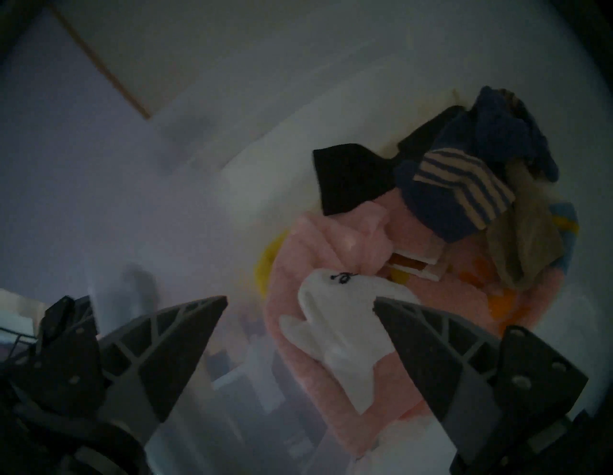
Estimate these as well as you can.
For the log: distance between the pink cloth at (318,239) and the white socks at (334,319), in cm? 7.6 centimetres
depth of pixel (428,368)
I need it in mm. 70 millimetres
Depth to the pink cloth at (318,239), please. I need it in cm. 22.3 centimetres
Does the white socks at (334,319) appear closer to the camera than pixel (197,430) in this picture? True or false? true
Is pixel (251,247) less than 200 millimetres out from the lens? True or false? false
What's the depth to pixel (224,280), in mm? 333 millimetres
